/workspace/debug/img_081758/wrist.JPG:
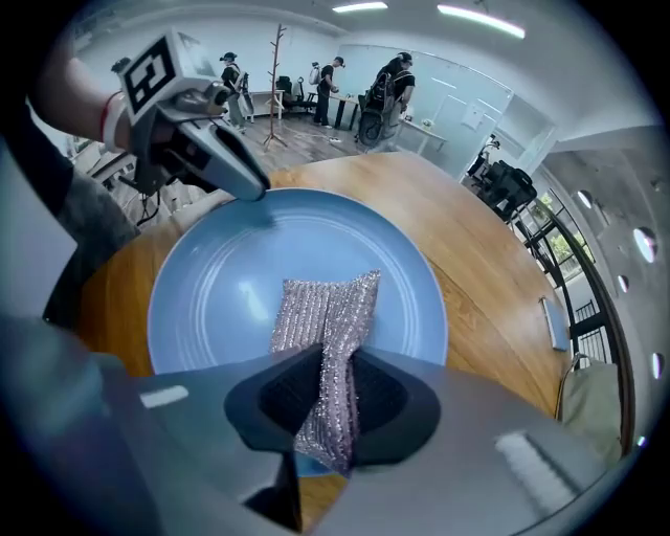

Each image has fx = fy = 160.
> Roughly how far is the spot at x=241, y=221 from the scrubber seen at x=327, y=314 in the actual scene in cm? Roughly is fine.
roughly 13 centimeters
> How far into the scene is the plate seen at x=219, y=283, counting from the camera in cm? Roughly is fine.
roughly 13 centimeters
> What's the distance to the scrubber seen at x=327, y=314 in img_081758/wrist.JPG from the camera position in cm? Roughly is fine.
roughly 12 centimeters
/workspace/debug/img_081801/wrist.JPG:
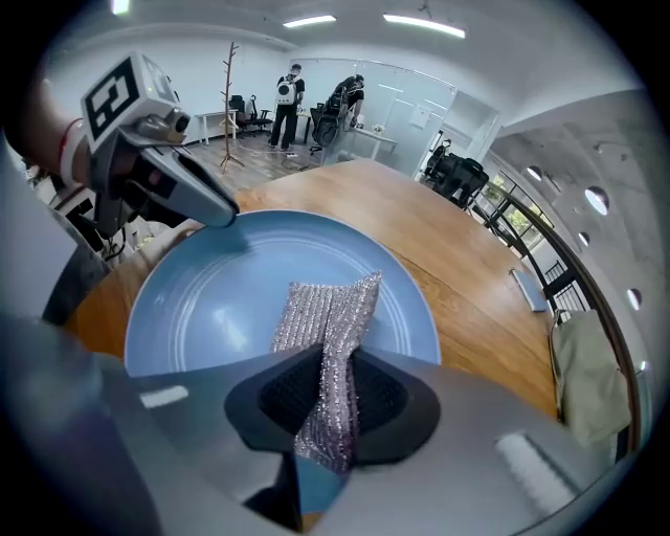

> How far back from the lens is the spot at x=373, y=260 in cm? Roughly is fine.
roughly 17 centimeters
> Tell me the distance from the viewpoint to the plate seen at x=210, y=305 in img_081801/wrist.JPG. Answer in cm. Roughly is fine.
roughly 12 centimeters
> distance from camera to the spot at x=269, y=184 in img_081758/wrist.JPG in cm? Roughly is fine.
roughly 16 centimeters
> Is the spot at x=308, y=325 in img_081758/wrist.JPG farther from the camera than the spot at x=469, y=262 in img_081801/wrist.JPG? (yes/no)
no
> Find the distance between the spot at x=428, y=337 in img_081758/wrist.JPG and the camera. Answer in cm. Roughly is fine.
roughly 13 centimeters
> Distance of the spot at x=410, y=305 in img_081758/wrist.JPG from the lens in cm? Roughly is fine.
roughly 15 centimeters
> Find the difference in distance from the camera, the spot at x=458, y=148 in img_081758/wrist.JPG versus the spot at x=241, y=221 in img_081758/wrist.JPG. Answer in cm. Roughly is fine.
roughly 208 centimeters
